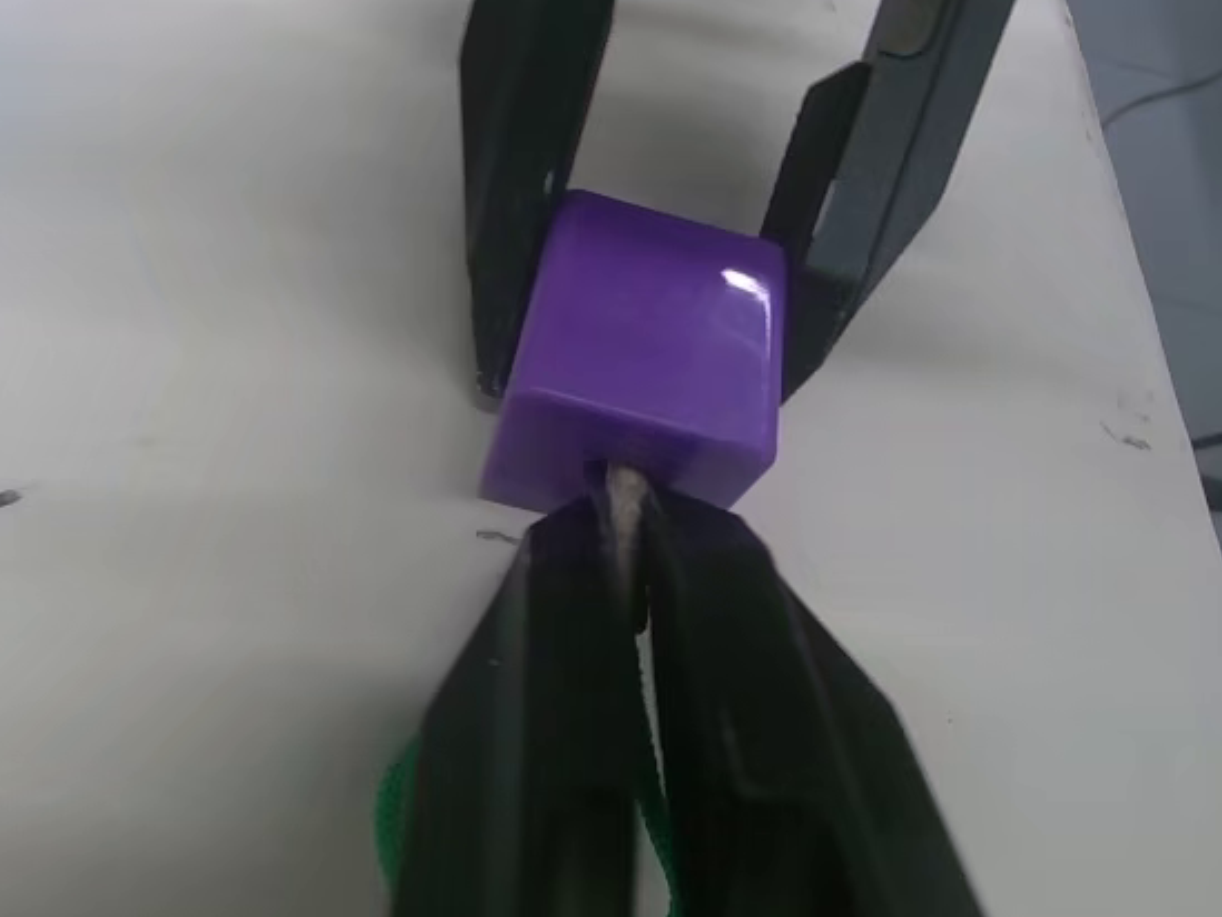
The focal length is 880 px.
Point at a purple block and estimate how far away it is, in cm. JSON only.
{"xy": [648, 348], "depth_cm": 9.4}
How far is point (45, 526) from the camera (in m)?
0.104
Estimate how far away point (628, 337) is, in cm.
9.4
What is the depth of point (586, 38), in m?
0.099
